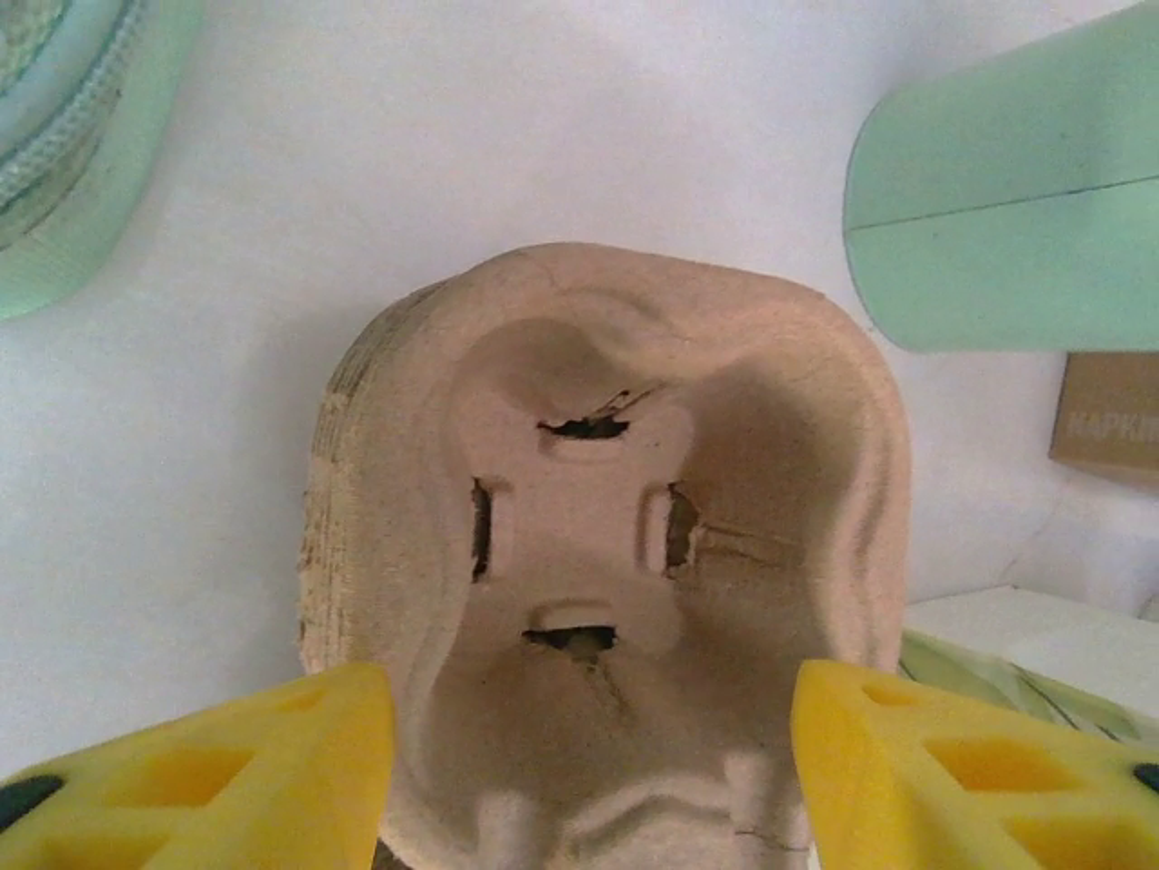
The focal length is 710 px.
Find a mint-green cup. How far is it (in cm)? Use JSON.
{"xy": [1004, 182], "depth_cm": 21.0}
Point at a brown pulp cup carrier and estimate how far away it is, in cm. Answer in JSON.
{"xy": [609, 475], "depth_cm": 17.0}
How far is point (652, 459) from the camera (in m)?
0.173
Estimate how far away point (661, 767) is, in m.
0.129
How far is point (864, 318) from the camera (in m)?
0.270
